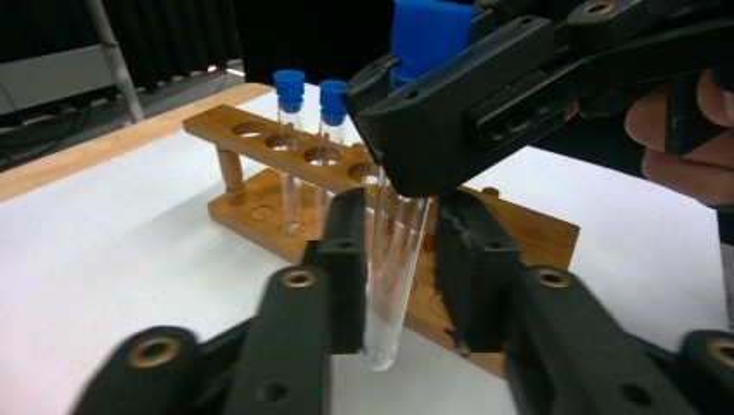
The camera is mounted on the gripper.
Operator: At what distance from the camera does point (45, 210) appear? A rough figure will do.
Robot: 302 mm.
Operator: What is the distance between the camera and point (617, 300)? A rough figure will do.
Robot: 248 mm.
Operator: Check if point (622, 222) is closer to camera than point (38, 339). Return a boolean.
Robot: False
